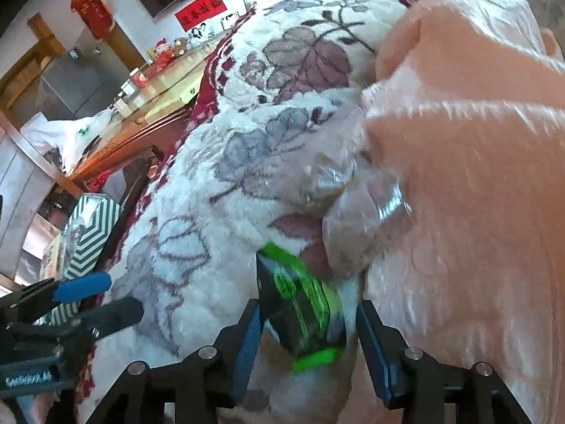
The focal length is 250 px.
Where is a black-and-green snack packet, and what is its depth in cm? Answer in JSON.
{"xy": [302, 307], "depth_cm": 11.1}
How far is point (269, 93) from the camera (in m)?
0.31
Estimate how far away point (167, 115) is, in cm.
45.9
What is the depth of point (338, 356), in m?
0.12
